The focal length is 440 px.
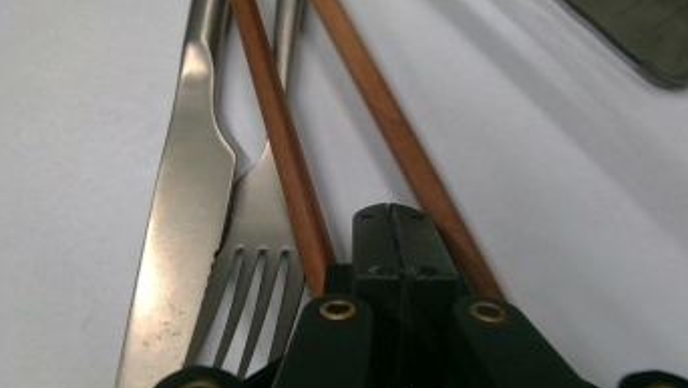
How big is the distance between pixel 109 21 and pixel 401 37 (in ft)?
0.297

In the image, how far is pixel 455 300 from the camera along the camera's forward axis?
7.2cm

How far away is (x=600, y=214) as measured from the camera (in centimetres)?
11.1

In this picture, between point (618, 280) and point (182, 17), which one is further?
point (182, 17)

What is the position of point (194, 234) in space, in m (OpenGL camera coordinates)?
(-0.039, -0.010, -0.113)

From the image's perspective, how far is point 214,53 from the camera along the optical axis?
0.425ft

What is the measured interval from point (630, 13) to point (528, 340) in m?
0.103

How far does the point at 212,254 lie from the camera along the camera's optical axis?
0.364ft

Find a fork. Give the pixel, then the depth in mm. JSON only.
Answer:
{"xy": [256, 238], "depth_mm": 111}

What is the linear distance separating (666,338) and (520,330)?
2.52 inches

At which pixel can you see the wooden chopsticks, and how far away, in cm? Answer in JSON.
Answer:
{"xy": [292, 155], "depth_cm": 11.2}

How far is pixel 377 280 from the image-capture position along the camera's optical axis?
0.238 ft

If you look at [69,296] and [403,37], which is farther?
[403,37]

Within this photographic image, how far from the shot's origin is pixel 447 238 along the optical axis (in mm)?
91

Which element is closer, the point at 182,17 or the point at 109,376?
the point at 109,376

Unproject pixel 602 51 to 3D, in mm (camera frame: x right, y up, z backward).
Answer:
(74, 41, -127)

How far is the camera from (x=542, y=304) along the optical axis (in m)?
0.105

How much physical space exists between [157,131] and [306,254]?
64mm

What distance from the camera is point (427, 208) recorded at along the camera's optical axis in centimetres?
9.4
